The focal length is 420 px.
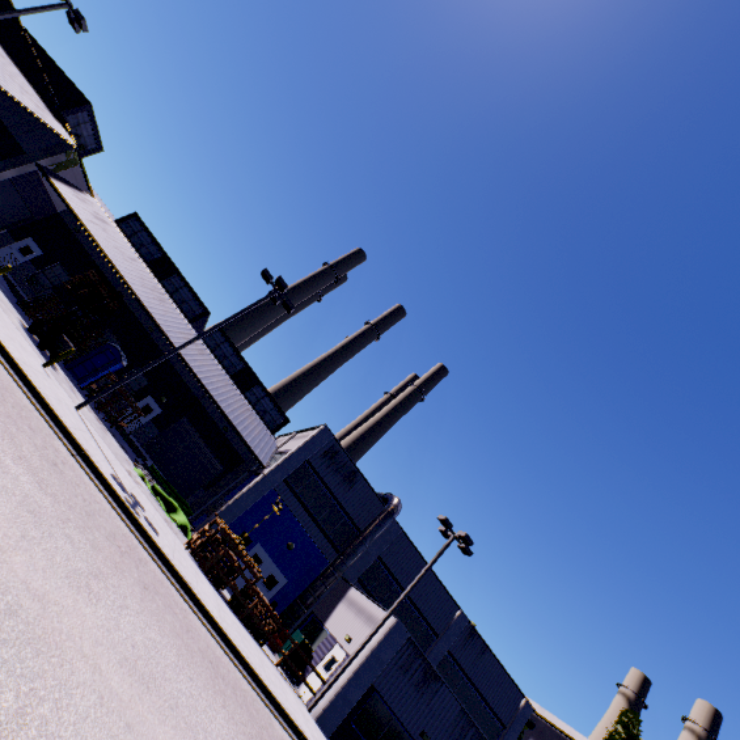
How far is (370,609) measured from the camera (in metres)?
22.2

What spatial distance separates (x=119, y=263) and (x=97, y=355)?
21.1 ft

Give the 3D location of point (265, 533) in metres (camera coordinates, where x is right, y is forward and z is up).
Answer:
(-6.38, 25.91, -9.89)

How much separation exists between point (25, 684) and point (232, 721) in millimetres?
6601

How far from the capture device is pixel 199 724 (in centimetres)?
737

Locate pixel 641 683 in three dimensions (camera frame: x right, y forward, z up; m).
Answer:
(33.11, 53.06, -38.17)

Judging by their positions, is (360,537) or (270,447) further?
(270,447)

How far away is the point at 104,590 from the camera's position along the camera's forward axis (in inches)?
296

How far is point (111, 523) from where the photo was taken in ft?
36.4

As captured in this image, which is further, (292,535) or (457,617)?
(457,617)

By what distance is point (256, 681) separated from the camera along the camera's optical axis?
43.6 feet

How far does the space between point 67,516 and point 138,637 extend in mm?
2730

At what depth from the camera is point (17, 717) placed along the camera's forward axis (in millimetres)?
3781

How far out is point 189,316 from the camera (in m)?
36.4

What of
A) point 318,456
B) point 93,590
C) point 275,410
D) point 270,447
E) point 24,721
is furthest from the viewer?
point 275,410

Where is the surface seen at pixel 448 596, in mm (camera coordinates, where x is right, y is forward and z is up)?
(5440, 29899, -15701)

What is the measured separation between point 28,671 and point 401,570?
2730cm

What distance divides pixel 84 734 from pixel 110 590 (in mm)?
3831

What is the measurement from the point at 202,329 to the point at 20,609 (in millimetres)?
38087

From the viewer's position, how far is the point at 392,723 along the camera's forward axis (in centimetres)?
1921

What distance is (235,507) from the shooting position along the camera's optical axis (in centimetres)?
2532

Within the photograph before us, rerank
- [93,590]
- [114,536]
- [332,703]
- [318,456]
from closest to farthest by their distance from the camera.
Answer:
1. [93,590]
2. [114,536]
3. [332,703]
4. [318,456]

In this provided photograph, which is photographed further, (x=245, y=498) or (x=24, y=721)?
(x=245, y=498)
